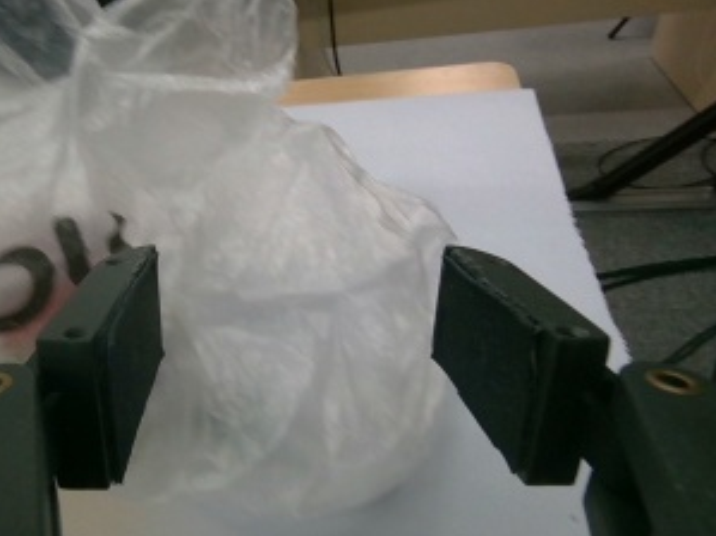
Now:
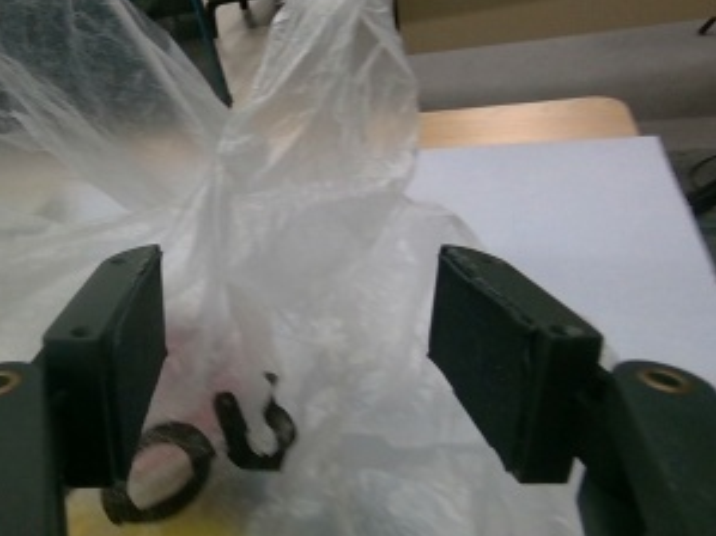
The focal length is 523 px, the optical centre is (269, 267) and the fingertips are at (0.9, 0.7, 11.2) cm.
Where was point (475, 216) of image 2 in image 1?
[368, 155]
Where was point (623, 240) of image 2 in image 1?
[495, 172]
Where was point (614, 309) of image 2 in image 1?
[480, 226]
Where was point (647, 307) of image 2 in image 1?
[508, 224]
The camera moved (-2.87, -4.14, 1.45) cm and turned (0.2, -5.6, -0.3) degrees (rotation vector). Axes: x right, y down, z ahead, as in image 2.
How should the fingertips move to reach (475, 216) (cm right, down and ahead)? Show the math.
In image 1: (368, 155)
Lens distortion: small
With the camera's turn undone = (368, 155) rotated by (-0.2, 5.6, 0.3) degrees = (423, 155)
Shift in y = 155 - 216 = -61 px
Pixels from centre = 155 - 267 = -112 px
Depth = (focal length * move down - pixels from centre * move ahead) / shift = (523 * (-4.14) - (-112) * 1.45) / (-61) = (-2165.22 - (-162.4)) / (-61) = -2002.82 / (-61) = 32.8 cm
Right of the camera = (x - centre x) * depth / focal length = (475 - 269) * 32.8 / 523 = 12.9 cm
Down from the camera = (y - centre y) * depth / focal length = (216 - 267) * 32.8 / 523 = -3.2 cm
From the fingertips = (right, down, depth) - fingertips = (12.9, -3.2, 32.8) - (0.9, 0.7, 11.2) = (12.0, -3.9, 21.6) cm
Between the fingers? no
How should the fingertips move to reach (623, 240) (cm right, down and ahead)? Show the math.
In image 1: (495, 172)
Lens distortion: small
With the camera's turn undone = (495, 172) rotated by (-0.2, 5.6, 0.3) degrees = (559, 171)
Shift in y = 171 - 240 = -69 px
Pixels from centre = 171 - 267 = -96 px
Depth = (focal length * move down - pixels from centre * move ahead) / shift = (523 * (-4.14) - (-96) * 1.45) / (-69) = (-2165.22 - (-139.2)) / (-69) = -2026.02 / (-69) = 29.4 cm
Right of the camera: about 20.1 cm
Down from the camera: about -1.5 cm
From the fingertips = (right, down, depth) - fingertips = (20.1, -1.5, 29.4) - (0.9, 0.7, 11.2) = (19.2, -2.2, 18.2) cm
Between the fingers? no
